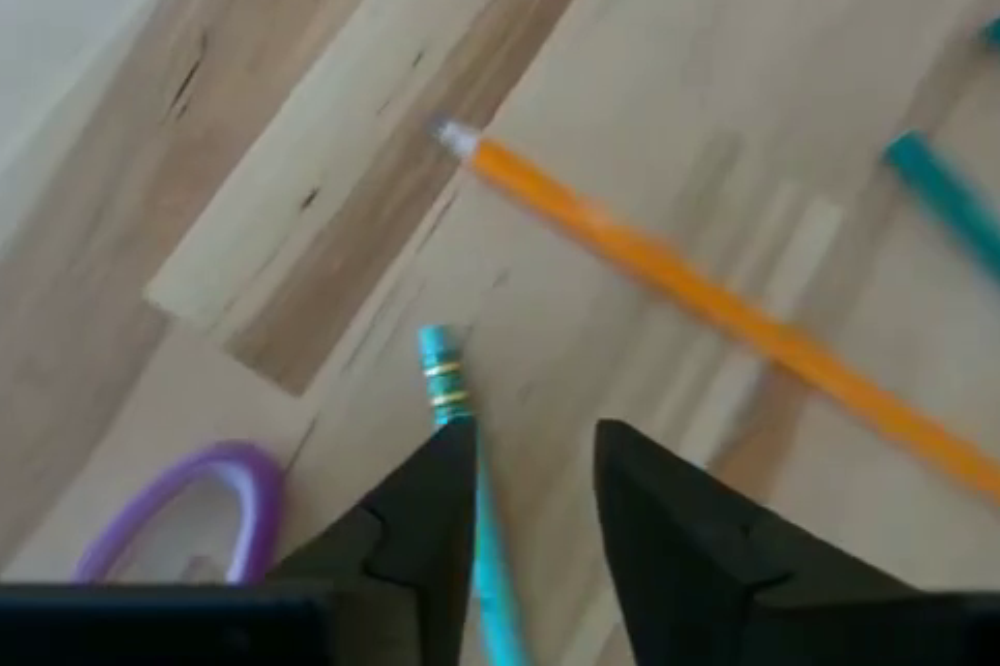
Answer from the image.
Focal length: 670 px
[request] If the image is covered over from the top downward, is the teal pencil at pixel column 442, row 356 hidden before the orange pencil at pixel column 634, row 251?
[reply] no
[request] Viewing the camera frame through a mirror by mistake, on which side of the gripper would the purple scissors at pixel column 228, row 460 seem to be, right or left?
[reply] right
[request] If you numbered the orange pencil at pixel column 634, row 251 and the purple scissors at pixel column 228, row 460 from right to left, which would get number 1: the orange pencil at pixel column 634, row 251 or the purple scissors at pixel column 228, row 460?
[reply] the orange pencil
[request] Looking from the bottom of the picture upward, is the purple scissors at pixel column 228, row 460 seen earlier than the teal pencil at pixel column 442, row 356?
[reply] yes
